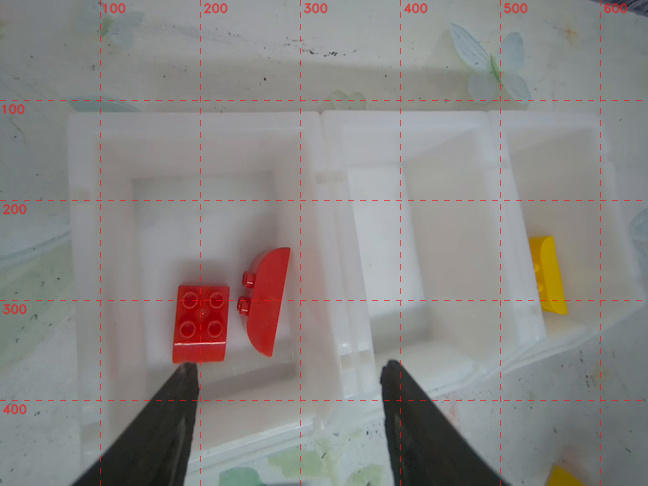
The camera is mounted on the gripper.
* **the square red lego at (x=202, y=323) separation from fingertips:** 106 mm
